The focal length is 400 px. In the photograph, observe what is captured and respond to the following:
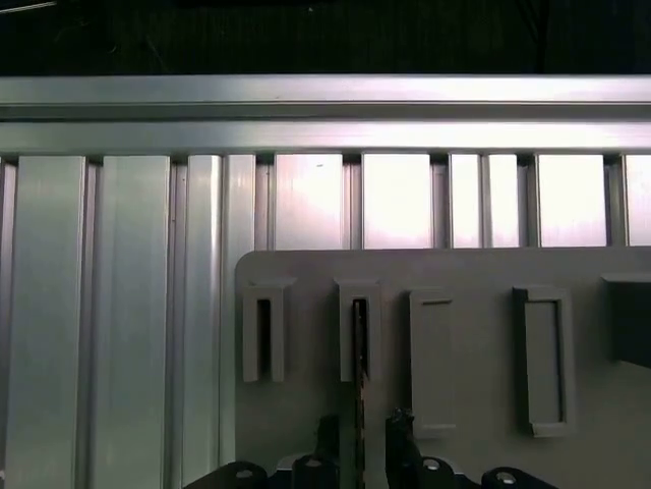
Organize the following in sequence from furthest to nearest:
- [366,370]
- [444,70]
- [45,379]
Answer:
[444,70] → [45,379] → [366,370]

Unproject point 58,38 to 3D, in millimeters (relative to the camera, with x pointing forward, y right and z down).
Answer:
(1015, -682, -537)

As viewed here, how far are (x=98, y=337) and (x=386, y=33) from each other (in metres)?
1.050

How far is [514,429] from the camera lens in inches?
6.70

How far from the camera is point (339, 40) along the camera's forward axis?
3.318ft

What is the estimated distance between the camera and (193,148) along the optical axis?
18.3 cm

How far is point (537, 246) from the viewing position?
0.587ft

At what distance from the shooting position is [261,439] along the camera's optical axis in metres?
0.171

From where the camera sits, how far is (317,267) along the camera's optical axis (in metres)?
0.174

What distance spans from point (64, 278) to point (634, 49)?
1.336 meters

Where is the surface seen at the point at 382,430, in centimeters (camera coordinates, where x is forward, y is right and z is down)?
(17.1, 2.4, 7.7)

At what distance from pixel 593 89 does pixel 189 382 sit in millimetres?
226

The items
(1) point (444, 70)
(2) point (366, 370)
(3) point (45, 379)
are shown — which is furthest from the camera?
(1) point (444, 70)

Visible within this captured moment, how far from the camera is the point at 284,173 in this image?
18.2cm

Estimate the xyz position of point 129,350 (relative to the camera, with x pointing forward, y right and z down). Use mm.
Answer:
(178, -87, 45)

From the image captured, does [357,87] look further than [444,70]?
No

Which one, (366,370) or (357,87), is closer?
(366,370)

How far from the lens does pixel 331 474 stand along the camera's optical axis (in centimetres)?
10.7

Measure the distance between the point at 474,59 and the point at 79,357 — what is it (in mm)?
1095

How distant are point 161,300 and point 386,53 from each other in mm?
1002

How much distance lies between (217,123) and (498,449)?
0.622 feet

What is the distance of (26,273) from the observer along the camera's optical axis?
0.589ft
